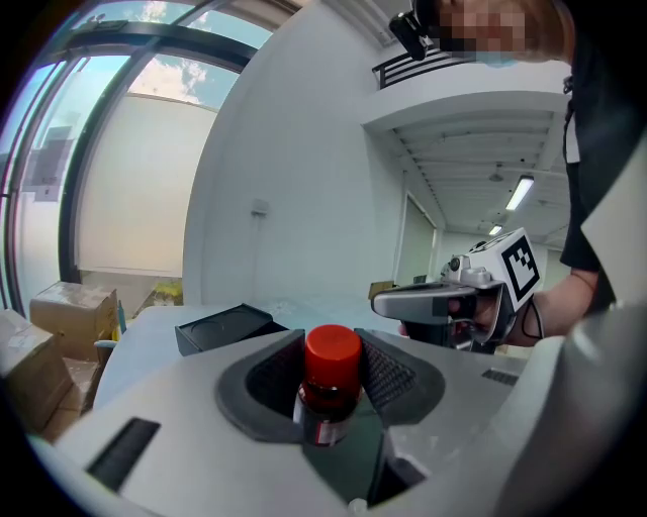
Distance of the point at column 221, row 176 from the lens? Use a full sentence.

Relative to the camera, the point at column 221, row 176 sits at a depth of 25.5 in.

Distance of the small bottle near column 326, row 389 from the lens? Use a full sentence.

In this image, the depth of the small bottle near column 326, row 389 is roughly 3.1 in.

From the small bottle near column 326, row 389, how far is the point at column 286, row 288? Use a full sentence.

As the crow flies, the small bottle near column 326, row 389 to the point at column 286, row 288 is 38.3 in.

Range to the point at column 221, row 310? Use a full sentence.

Relative to the camera, the point at column 221, row 310 sits at a depth of 22.1 in.

